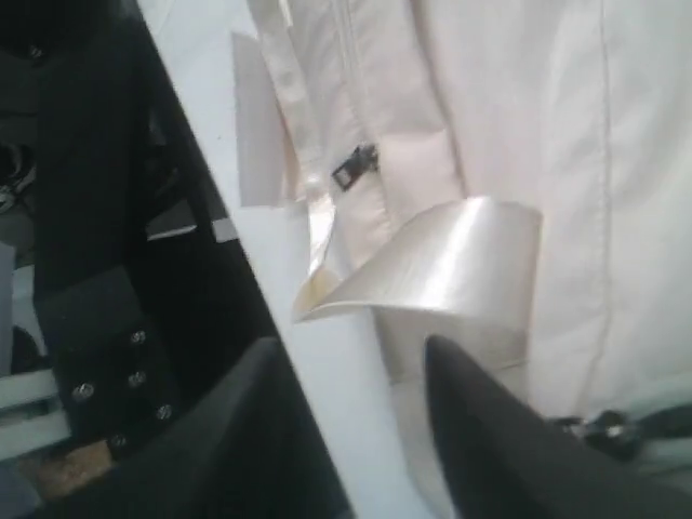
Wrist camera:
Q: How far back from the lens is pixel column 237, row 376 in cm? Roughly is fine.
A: roughly 10 centimeters
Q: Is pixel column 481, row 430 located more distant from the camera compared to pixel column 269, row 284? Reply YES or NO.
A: NO
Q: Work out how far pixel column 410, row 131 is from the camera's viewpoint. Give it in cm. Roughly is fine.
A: roughly 24 centimeters
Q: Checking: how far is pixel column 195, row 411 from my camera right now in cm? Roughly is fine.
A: roughly 9 centimeters
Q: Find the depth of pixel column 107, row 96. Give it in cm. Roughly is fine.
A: roughly 45 centimeters
